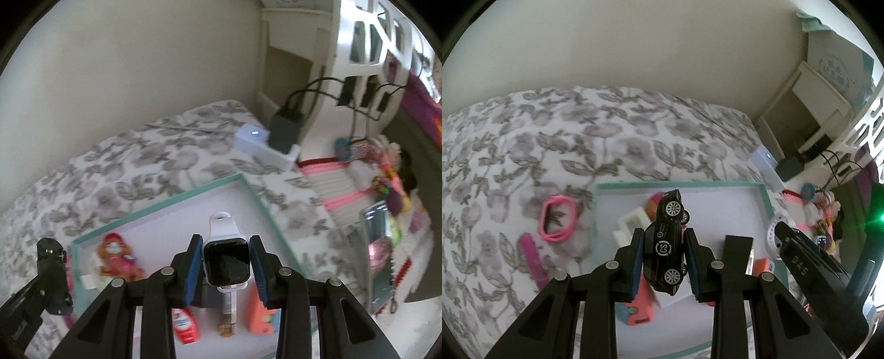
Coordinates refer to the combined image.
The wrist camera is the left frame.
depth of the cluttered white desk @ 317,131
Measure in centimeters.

25.6 cm

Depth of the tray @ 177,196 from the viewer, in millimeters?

223 mm

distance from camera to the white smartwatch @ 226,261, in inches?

4.4 in

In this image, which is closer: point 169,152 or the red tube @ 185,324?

the red tube @ 185,324

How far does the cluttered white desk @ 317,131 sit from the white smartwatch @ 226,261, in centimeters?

27.1 cm

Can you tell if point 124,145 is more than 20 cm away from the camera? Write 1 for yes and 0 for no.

1

